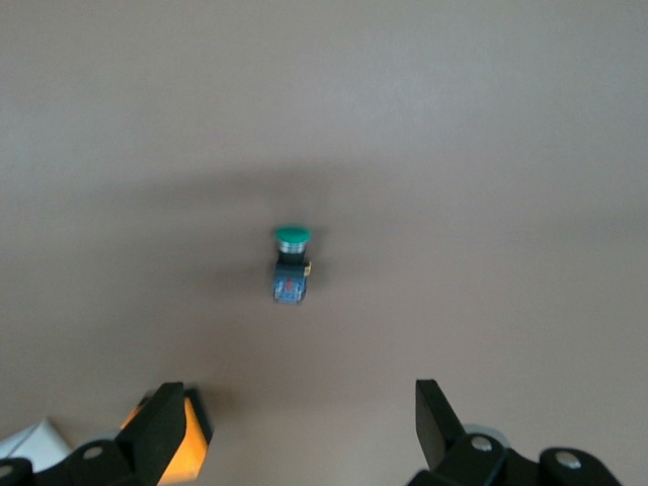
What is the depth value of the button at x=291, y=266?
Roughly 429 millimetres
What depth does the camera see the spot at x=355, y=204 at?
Roughly 425 millimetres
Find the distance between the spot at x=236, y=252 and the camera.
Roughly 444 millimetres
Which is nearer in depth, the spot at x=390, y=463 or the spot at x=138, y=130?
The spot at x=138, y=130
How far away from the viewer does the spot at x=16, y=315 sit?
Roughly 471 millimetres
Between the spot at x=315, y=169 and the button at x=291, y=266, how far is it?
Roughly 108 millimetres
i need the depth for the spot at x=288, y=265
Roughly 431 millimetres
